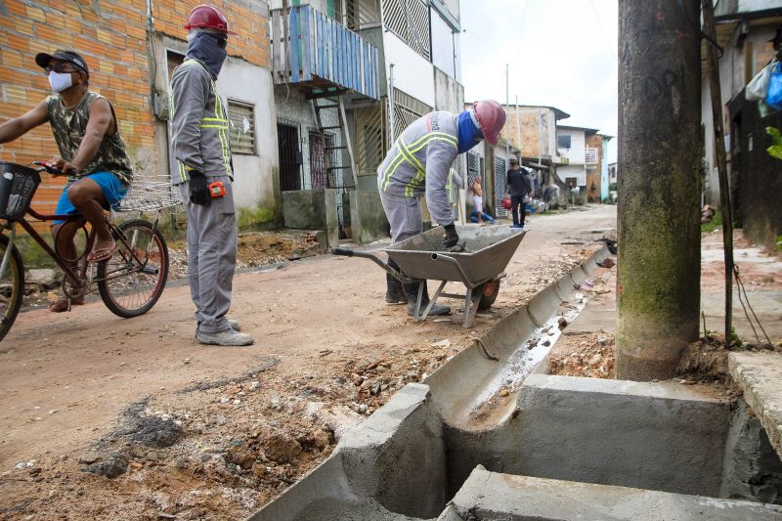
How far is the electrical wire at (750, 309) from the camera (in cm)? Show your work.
Edge pixels: (733, 266), (770, 348)
Real span ~ 43.4 cm
Span in pixels = sqrt((770 - 733)**2 + (348 - 266)**2) = 90 px
Focal length ~ 1630 px
Depth = focal length * real span / span in pixels = 1630 * 43.4 / 90 = 786.0 cm
